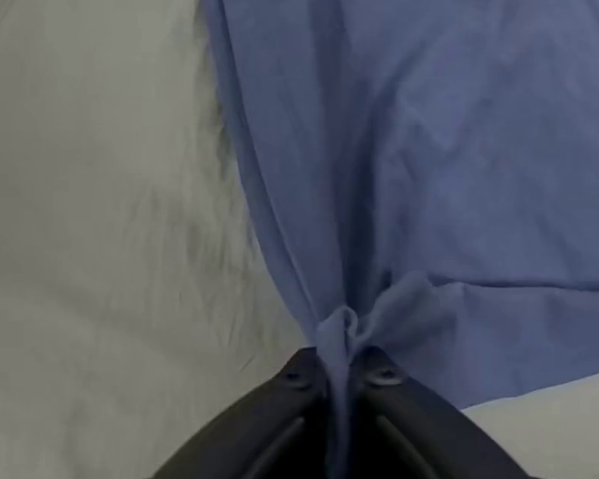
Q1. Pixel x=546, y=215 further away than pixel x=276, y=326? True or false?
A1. true

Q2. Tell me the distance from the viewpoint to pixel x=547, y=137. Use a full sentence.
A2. The camera sees pixel x=547, y=137 at a depth of 23.4 cm.

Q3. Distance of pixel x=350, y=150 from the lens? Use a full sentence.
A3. Seen from the camera, pixel x=350, y=150 lies at a depth of 21.3 cm.

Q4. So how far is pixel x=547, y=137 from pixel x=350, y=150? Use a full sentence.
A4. Pixel x=547, y=137 and pixel x=350, y=150 are 13.2 cm apart.

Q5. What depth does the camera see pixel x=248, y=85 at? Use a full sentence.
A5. Pixel x=248, y=85 is at a depth of 21.6 cm.

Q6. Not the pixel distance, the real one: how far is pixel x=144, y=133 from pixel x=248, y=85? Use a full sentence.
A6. The real-world distance between pixel x=144, y=133 and pixel x=248, y=85 is approximately 6.0 cm.

